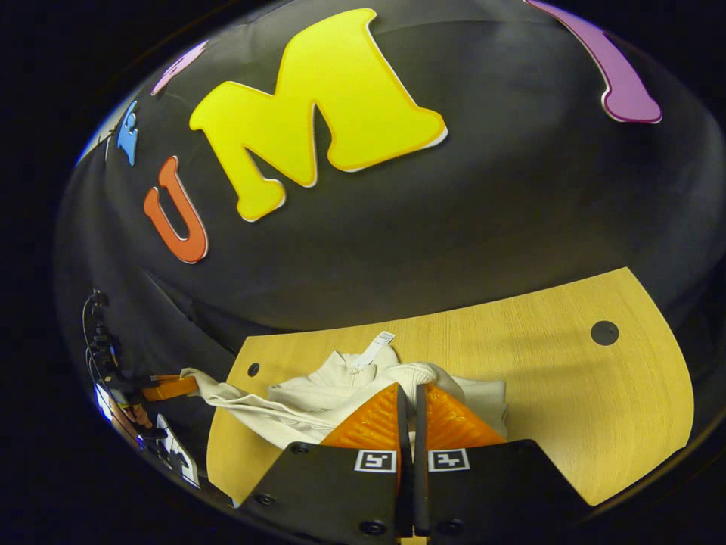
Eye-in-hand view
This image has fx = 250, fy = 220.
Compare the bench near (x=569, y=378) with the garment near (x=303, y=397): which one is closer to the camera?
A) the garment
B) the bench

B) the bench

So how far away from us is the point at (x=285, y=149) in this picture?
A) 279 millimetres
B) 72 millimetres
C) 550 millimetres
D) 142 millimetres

A) 279 millimetres

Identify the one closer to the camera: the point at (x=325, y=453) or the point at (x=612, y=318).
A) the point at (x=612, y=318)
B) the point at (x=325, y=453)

B) the point at (x=325, y=453)

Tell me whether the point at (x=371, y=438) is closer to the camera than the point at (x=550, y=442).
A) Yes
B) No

A) Yes

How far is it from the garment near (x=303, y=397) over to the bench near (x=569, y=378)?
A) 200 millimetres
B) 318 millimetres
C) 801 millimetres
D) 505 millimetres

D) 505 millimetres

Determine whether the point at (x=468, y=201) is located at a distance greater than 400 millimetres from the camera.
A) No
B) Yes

A) No

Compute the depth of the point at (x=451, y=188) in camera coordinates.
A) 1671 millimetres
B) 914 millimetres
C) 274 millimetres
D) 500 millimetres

C) 274 millimetres

